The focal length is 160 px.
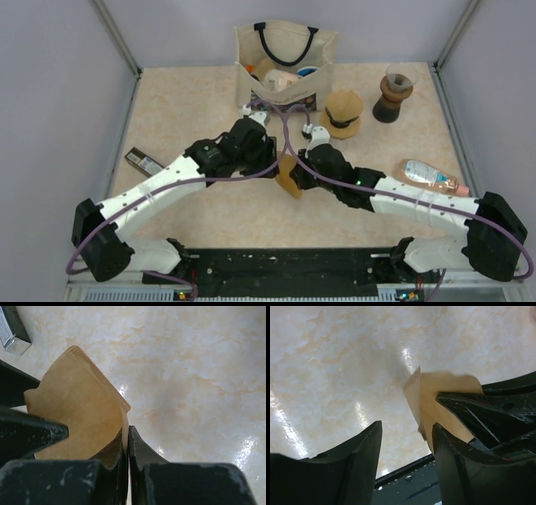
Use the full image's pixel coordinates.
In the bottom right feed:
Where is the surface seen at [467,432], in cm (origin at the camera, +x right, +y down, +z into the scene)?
(7.3, 3.1, 18.9)

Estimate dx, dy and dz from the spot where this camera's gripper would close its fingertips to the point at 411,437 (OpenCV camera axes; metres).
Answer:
(0.012, 0.048, 0.187)

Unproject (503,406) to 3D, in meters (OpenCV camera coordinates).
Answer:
(0.078, 0.001, 0.127)

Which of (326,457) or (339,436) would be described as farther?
(339,436)

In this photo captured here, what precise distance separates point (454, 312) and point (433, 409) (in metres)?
0.225

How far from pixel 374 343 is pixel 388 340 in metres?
0.025

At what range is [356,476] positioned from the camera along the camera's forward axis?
0.075 m

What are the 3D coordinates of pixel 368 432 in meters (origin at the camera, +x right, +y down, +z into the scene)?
(-0.026, 0.019, 0.113)

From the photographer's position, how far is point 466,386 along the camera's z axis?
0.157 meters

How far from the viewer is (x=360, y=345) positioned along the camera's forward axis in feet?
0.870

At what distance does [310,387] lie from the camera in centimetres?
25.6

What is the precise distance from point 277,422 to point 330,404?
0.272 ft

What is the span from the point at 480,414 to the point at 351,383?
0.207 metres

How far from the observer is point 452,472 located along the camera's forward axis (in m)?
0.077

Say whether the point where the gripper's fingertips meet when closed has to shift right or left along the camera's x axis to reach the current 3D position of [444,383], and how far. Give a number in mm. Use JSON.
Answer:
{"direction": "right", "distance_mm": 39}

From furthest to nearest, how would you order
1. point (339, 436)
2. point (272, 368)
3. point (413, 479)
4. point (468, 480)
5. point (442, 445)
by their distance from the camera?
point (413, 479), point (339, 436), point (272, 368), point (442, 445), point (468, 480)

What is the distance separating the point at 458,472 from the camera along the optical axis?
68mm

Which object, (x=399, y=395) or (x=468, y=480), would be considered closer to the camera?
(x=468, y=480)

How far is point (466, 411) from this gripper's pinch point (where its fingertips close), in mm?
65

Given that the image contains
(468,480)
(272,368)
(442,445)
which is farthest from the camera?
(272,368)

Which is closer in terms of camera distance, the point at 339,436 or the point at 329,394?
the point at 329,394

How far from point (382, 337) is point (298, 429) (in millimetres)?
208

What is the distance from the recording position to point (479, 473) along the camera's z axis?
0.049 meters

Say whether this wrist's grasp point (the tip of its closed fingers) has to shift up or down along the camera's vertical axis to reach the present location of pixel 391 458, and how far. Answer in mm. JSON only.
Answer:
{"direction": "down", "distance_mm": 88}

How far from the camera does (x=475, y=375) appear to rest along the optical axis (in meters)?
0.350

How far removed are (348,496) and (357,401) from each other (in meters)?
0.227

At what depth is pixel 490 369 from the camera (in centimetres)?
35.9
